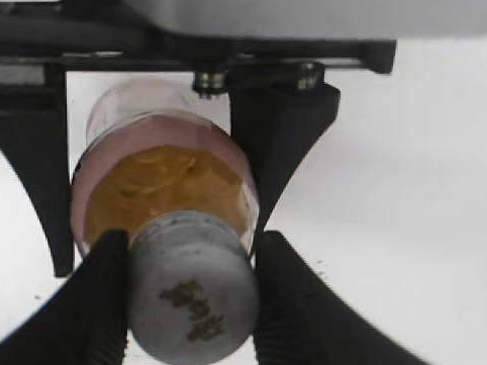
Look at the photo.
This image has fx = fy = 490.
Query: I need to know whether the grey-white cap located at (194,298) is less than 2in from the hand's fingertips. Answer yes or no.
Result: Yes.
